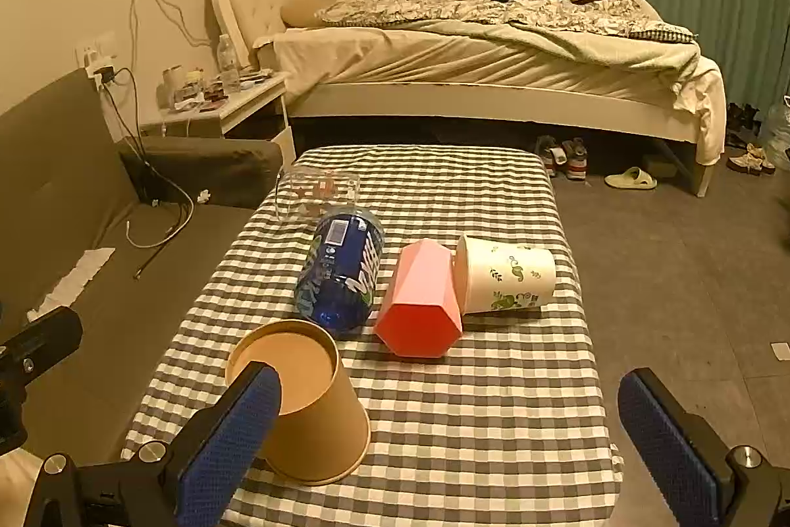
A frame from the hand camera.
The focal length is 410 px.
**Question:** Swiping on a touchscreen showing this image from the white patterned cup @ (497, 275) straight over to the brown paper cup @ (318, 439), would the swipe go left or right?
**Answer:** left

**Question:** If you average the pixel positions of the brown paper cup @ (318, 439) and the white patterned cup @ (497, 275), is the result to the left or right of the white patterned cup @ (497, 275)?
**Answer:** left

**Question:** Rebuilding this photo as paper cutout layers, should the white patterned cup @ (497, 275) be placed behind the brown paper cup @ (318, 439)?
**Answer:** yes

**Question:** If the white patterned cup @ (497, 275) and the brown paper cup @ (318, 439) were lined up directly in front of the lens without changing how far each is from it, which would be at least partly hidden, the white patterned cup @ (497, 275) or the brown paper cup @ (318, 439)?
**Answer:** the white patterned cup

